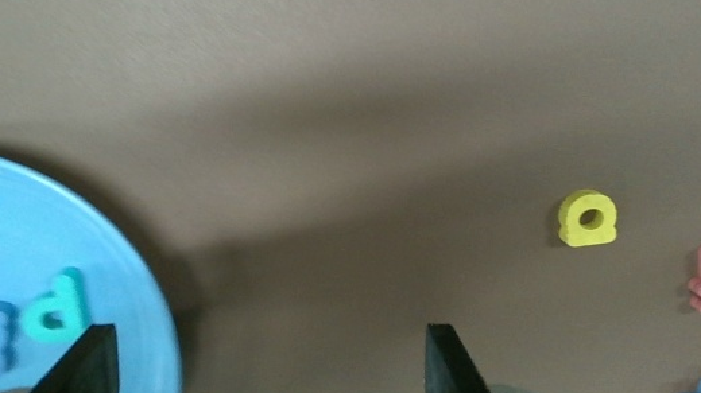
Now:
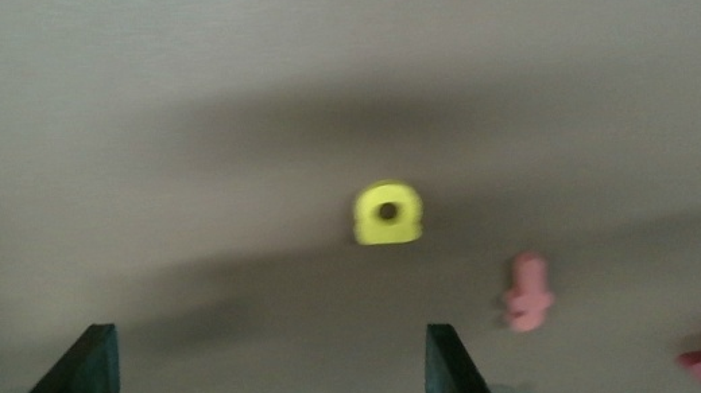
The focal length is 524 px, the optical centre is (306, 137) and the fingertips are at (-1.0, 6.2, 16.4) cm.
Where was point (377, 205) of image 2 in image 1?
[581, 212]
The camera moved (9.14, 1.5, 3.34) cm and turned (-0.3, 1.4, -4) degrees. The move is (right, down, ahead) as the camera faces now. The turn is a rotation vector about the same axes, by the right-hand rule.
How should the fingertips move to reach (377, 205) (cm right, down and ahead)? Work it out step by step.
In image 1: (581, 212)
Lens distortion: small
Corrected for the turn = (581, 212) rotated by (0.3, -1.4, 4) degrees = (559, 227)
Parallax in x = 559 − 377 = 182 px
Pixels from centre = 559 − 306 = 253 px
Depth = (focal length × move right − pixels from centre × move ahead) ÷ parallax = (524 × 9.14 − 253 × 3.34) ÷ 182 = (4789.36 − 845.02) ÷ 182 = 3944.34 ÷ 182 = 21.7 cm
Right of the camera = (x − centre x) × depth ÷ focal length = (377 − 306) × 21.7 ÷ 524 = 2.9 cm
Down from the camera = (y − centre y) × depth ÷ focal length = (205 − 137) × 21.7 ÷ 524 = 2.8 cm
From the fingertips = (right, down, depth) − fingertips = (2.9, 2.8, 21.7) − (-1.0, 6.2, 16.4) = (3.9, -3.4, 5.3) cm
Between the fingers? no
